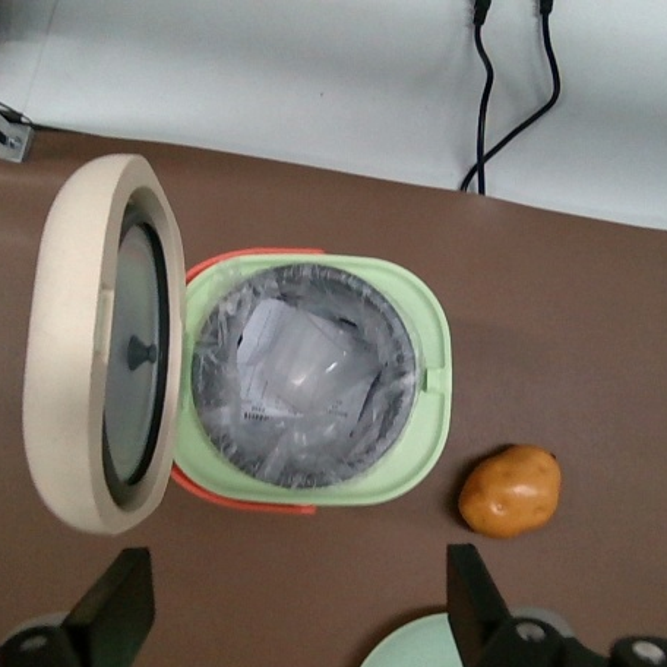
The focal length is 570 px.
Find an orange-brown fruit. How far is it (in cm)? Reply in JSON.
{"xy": [511, 493], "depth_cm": 46.1}
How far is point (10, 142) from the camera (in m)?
0.557
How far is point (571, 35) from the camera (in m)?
0.572
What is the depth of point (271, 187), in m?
0.555
